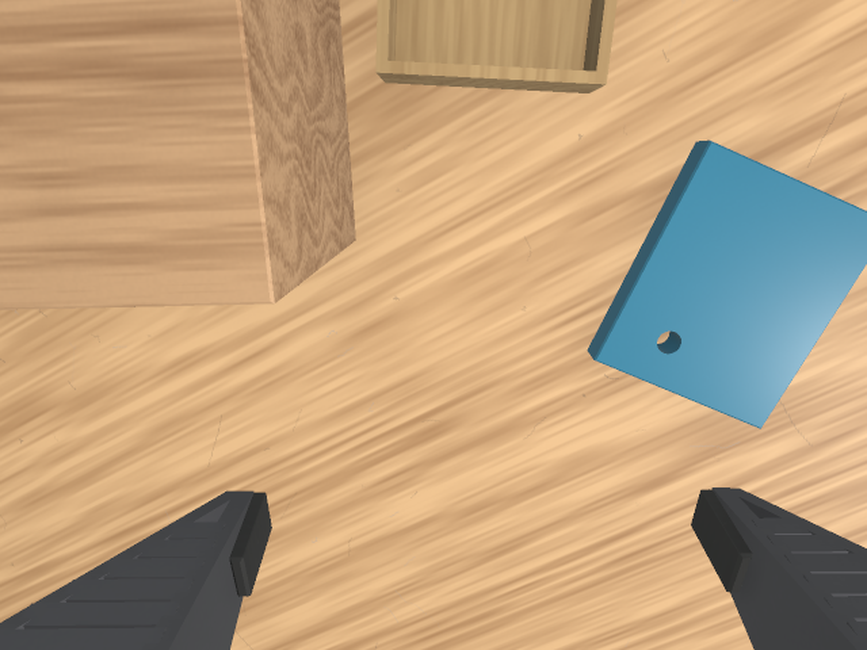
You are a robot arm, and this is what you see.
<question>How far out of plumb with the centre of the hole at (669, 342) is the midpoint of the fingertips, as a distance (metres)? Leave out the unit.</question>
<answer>0.055</answer>
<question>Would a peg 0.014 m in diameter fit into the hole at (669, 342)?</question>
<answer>no</answer>
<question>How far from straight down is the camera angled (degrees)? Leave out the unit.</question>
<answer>16</answer>
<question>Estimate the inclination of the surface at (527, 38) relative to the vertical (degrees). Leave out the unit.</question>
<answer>90</answer>
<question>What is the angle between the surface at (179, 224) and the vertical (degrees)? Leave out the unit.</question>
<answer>90</answer>
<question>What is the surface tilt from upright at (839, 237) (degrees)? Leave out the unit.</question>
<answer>90</answer>
